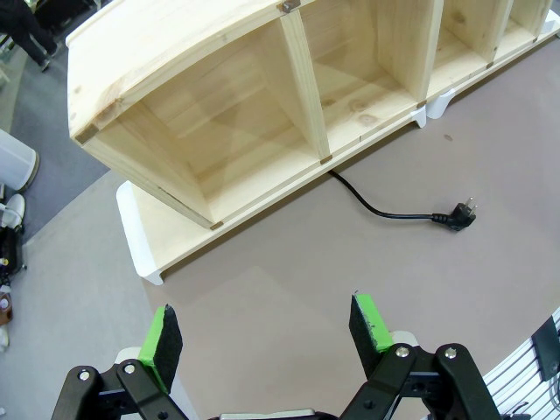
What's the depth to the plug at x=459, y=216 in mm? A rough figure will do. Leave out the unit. 420
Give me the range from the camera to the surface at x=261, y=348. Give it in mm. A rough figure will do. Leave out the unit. 459
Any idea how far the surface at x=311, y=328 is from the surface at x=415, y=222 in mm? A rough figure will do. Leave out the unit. 226
